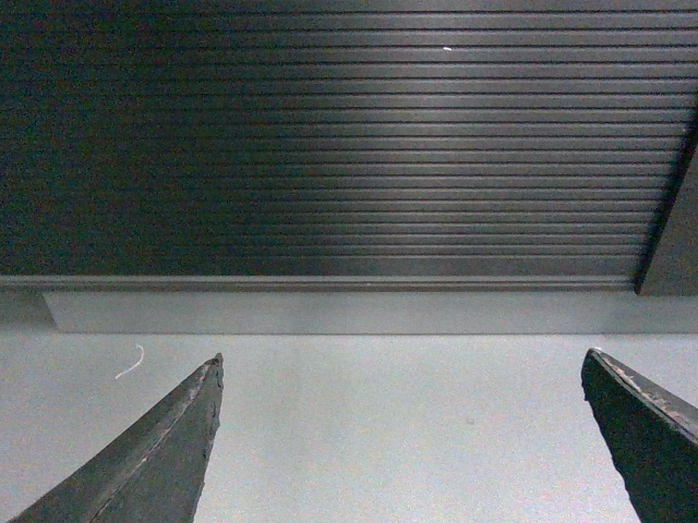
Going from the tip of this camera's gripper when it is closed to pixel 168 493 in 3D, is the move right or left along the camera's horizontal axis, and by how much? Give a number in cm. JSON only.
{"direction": "left", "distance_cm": 4.3}

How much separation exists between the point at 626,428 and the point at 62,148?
88.7cm

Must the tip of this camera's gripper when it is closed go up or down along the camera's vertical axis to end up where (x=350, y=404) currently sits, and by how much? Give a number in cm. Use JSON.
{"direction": "down", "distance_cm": 23.3}

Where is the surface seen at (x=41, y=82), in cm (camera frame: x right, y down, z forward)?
(-49.6, -29.5, 68.2)

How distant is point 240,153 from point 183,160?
0.327 feet

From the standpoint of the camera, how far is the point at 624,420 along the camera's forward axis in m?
0.084

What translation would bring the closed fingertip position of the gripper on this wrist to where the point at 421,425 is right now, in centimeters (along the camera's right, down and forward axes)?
(10.4, 25.5, 68.0)

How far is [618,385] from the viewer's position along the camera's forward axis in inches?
3.34

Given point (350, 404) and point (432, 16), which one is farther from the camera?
point (350, 404)

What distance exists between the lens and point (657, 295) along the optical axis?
87.1cm

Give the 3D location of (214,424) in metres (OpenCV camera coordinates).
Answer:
(-0.032, 0.034, 0.096)

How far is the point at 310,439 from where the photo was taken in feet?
2.488

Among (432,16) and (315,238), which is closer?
(432,16)

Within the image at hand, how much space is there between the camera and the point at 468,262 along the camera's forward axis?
84.5 centimetres

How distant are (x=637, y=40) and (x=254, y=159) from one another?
0.623m

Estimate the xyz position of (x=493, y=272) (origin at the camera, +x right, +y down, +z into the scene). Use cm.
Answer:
(26.4, 0.6, 85.6)

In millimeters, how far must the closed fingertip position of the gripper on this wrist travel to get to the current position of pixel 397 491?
659

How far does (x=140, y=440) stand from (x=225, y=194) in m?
0.746

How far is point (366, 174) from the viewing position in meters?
0.764

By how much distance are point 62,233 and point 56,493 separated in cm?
91.4

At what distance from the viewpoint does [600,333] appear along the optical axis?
1001mm

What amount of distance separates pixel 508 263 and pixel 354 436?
433 mm

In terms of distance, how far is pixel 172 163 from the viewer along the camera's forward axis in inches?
29.41

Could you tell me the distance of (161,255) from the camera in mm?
840
